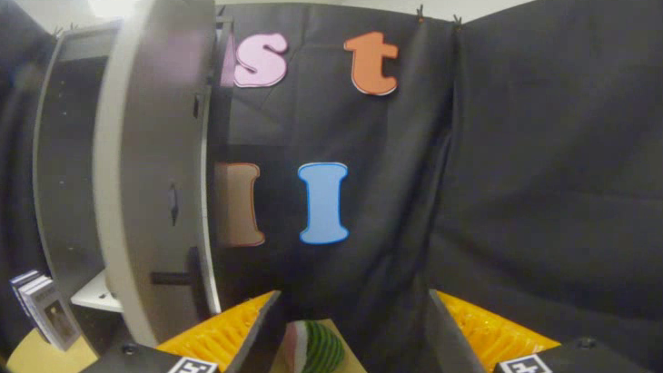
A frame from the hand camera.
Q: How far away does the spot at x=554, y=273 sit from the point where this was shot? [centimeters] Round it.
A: Approx. 51 cm
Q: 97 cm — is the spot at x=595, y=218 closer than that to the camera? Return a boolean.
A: True
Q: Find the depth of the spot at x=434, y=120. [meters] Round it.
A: Approx. 0.80 m
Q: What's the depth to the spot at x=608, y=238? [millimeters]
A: Approx. 396 mm
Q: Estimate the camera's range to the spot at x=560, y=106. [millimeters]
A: Approx. 498 mm
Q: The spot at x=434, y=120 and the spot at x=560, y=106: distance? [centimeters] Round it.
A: Approx. 37 cm
